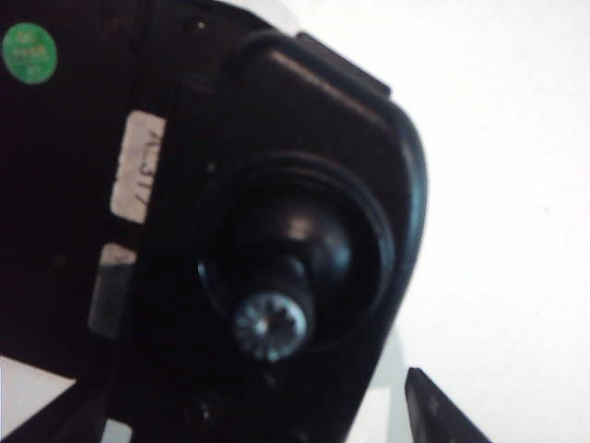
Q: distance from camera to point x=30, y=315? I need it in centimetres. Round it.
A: Roughly 8 centimetres.
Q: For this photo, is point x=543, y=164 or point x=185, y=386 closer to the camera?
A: Point x=185, y=386.
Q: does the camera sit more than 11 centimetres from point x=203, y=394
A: Nope.
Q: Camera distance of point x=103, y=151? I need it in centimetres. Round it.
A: Roughly 7 centimetres.
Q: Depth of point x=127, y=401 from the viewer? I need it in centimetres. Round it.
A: Roughly 7 centimetres.
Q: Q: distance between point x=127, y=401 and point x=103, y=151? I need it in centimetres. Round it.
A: Roughly 4 centimetres.
